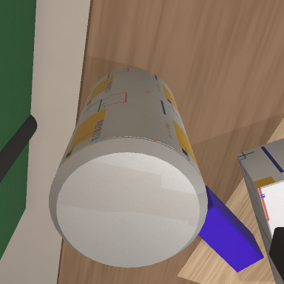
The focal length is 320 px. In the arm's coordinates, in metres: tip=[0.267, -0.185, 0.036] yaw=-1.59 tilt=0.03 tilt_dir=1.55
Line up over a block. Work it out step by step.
Block: at (228, 235)
Spot straight below the gripper: (130, 224)
Offset right in the image ≈ 0.076 m
Offset up in the image ≈ -0.090 m
Image right, in the arm's axes = (cos(yaw), sin(yaw)) = (cos(-1.59), sin(-1.59)) = (-0.019, -1.000)
Image up, in the arm's axes = (-sin(yaw), cos(yaw)) = (1.000, -0.019)
Move = offset right × image right + offset up × image up = 0.076 × (-0.019, -1.000) + (-0.090) × (1.000, -0.019) = (-0.091, -0.074) m
Goal = tip + move = (0.267, -0.185) + (-0.091, -0.074) = (0.176, -0.259) m
Distance to move = √((-0.091)² + (-0.074)²) = 0.117 m
Already lined up (within 0.02 m)? 0.117 ≥ 0.02, so no
